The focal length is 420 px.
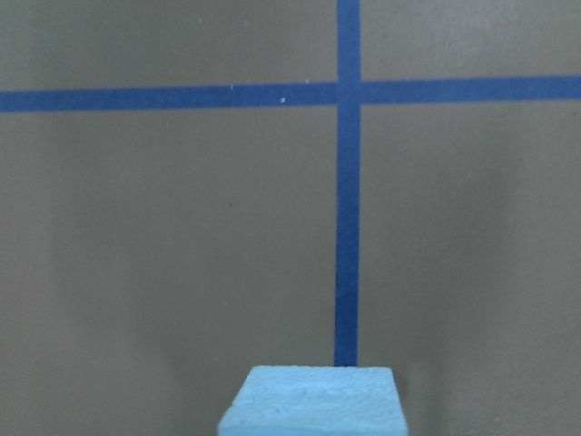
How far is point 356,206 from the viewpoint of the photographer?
0.181 meters

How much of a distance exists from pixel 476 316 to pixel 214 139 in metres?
0.136

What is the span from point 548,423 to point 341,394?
10.0 cm

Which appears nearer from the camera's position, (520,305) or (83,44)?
(520,305)

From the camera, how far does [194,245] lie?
0.188 metres

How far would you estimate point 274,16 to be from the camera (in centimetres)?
18.6

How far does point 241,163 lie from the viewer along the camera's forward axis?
187 millimetres

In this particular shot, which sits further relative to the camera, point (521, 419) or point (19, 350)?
point (19, 350)

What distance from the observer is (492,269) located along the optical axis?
0.574ft

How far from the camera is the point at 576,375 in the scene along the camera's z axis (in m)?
0.171

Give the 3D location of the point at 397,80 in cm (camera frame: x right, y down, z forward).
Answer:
(4.6, -5.9, 18.0)

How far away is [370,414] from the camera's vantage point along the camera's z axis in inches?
4.88

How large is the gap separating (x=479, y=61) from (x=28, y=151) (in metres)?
0.208

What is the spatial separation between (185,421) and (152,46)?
17.0 cm

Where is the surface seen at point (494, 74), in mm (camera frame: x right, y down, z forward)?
(86, -60, 176)

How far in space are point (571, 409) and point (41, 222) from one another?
0.246m

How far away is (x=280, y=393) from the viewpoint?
0.456 ft

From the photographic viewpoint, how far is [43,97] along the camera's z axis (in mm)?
197

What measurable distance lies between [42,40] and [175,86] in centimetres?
7.0

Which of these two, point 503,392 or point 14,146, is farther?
point 14,146

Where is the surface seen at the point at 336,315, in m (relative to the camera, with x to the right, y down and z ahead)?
(0.020, 0.043, 0.181)
